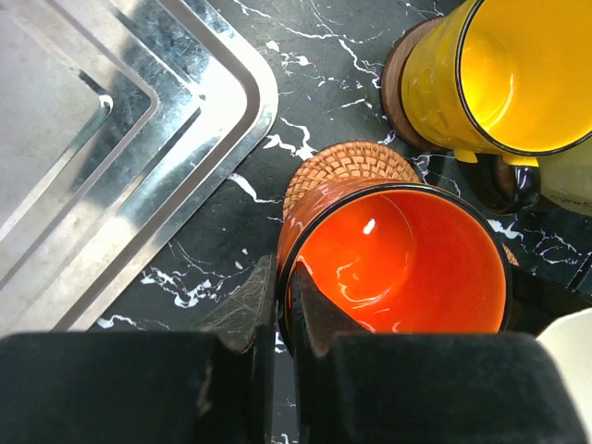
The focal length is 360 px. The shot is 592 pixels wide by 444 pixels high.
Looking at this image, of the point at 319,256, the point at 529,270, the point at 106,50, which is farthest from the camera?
the point at 529,270

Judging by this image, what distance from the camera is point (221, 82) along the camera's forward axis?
23.9cm

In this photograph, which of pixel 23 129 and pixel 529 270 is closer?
pixel 23 129

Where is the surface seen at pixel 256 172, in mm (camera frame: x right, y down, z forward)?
(-23, -36, 257)

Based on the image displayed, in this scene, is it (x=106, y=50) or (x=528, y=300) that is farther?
(x=106, y=50)

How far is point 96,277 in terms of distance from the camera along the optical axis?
0.260 m

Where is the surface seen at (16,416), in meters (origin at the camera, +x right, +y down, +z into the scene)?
(-0.023, 0.016, 0.030)

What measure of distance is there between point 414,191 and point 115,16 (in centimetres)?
21.7

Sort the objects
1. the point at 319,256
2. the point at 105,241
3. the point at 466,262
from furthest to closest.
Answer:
the point at 105,241 → the point at 319,256 → the point at 466,262

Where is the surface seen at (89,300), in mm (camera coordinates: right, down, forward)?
(-145, 55, 261)

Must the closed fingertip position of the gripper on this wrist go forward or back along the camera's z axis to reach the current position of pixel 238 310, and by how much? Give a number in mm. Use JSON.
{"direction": "back", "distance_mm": 57}

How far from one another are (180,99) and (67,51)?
0.246 feet

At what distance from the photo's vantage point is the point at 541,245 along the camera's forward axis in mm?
291

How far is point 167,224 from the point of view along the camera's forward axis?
25.0 cm

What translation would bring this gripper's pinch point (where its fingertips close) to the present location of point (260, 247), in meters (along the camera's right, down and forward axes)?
(-0.019, -0.002, 0.119)

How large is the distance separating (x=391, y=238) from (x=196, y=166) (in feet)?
0.463

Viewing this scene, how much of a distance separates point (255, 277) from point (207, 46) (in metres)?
0.178

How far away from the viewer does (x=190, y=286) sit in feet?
0.886

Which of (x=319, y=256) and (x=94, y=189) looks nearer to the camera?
(x=319, y=256)

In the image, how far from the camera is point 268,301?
0.099 metres

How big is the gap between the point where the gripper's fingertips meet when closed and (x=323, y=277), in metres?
0.038

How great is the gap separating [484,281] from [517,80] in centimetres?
16.8

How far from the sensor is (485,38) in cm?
23.4

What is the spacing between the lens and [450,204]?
0.434ft

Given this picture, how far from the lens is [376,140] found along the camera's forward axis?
0.260 metres

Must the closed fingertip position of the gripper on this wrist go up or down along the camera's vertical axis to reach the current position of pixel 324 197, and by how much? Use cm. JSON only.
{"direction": "up", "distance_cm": 3.0}
